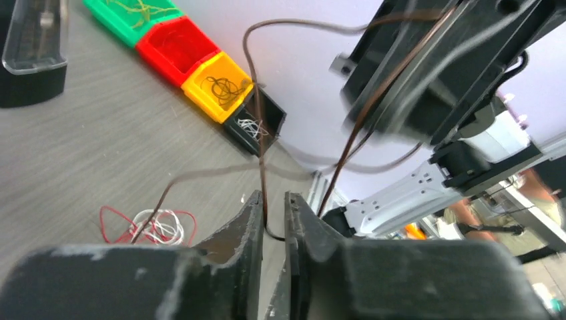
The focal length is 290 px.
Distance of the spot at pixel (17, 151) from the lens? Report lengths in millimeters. 374 mm.
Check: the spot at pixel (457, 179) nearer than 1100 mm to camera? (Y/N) Y.
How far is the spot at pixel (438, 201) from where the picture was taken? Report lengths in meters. 0.503 m.
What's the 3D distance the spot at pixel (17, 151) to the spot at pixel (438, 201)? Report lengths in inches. 25.1 in.
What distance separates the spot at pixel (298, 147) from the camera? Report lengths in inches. 36.0 in.
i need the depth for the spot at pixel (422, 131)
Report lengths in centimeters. 14.8 cm.
